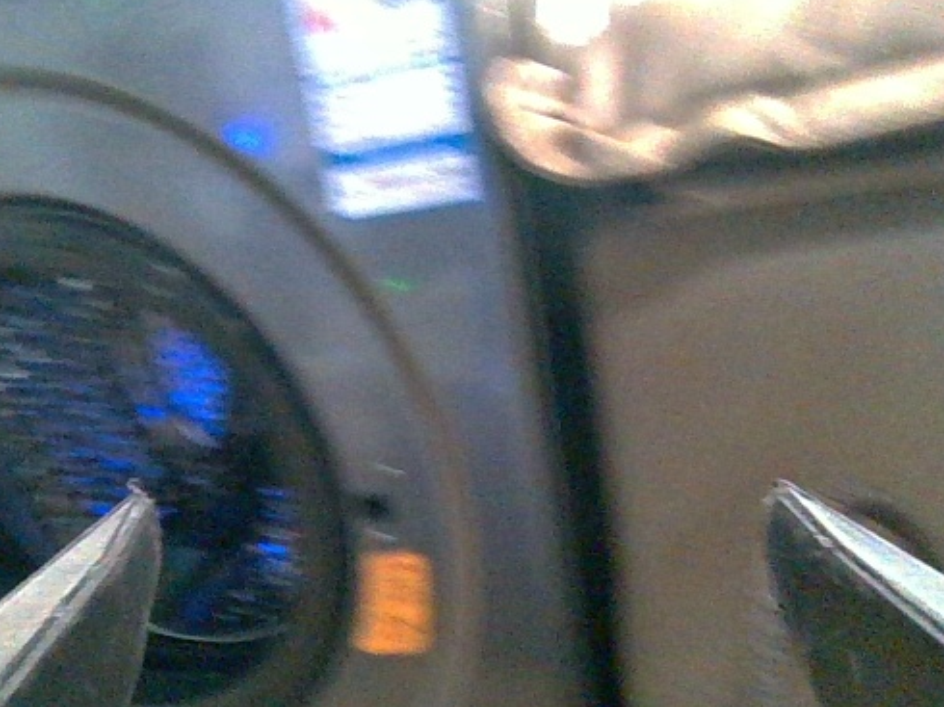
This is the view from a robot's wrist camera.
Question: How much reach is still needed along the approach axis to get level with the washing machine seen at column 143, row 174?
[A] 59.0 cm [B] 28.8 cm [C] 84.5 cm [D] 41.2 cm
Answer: [B] 28.8 cm

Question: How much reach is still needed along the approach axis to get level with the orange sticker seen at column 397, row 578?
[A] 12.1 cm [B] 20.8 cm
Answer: [B] 20.8 cm

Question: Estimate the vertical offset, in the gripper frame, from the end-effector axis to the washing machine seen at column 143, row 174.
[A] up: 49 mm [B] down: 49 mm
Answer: [B] down: 49 mm

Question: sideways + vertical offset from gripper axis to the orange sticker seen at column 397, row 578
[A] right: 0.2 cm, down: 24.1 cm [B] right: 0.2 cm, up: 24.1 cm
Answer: [A] right: 0.2 cm, down: 24.1 cm

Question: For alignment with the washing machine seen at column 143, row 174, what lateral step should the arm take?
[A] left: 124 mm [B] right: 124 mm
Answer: [A] left: 124 mm

